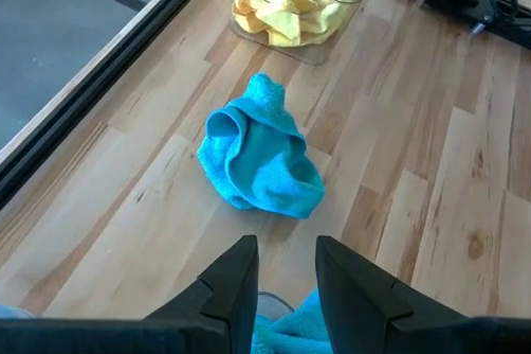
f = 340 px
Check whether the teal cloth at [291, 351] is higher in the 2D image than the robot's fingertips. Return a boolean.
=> False.
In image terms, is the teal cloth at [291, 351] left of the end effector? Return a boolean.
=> false
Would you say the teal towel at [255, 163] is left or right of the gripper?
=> Hmm, left.
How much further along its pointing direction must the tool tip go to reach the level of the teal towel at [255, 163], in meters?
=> About 0.234 m.
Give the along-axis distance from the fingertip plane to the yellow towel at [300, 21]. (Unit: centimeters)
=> The yellow towel at [300, 21] is 39.1 cm ahead.
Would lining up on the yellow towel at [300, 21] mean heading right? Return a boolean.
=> true
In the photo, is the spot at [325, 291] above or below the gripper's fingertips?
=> The spot at [325, 291] appears below the gripper's fingertips in the photo.
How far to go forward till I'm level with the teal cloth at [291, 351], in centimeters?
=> 8.7 cm along the approach axis.
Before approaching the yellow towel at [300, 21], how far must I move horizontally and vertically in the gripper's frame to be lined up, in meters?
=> It's 0.042 m to the right and 0.114 m up.
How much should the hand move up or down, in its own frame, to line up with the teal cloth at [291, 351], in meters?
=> The up/down move of the end effector in its own frame that lines it up with the teal cloth at [291, 351] is 0.126 m down.
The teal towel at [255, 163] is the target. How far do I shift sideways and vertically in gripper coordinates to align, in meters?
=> The sideways and vertical offset from the gripper's axis to the teal towel at [255, 163] is 0.015 m to the left and 0.033 m down.
